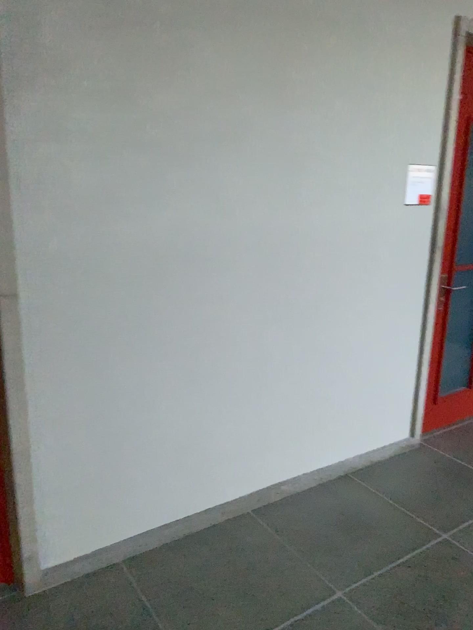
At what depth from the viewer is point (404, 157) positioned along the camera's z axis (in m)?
2.78

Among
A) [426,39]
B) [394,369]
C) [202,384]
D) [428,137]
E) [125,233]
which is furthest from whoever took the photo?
[394,369]

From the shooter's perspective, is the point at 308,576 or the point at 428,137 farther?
the point at 428,137

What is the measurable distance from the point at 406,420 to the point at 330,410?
2.33 feet

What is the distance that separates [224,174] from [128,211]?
46 cm

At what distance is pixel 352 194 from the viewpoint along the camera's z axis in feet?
8.65

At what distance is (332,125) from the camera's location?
246cm

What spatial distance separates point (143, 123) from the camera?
1.96 metres

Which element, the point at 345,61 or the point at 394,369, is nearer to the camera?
the point at 345,61

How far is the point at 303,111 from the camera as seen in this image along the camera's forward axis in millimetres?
2354

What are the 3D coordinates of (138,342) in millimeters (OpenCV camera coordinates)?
(-399, 139, 2141)

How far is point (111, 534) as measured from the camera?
2.25 m

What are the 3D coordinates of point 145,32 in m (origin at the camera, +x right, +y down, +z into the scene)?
(-0.33, -1.00, 1.89)

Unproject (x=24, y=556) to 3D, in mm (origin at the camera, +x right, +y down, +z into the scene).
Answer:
(-825, 972, 2047)

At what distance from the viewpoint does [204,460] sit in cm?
247

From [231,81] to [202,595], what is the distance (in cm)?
207

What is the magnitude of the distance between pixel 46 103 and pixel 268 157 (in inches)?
37.6

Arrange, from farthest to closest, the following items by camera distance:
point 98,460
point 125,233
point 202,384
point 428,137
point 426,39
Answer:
point 428,137, point 426,39, point 202,384, point 98,460, point 125,233

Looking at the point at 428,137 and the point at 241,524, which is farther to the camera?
the point at 428,137

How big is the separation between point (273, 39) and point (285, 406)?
171 centimetres

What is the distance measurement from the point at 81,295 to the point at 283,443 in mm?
1357

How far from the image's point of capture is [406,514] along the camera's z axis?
2604 millimetres

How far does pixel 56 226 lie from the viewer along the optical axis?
6.10 ft
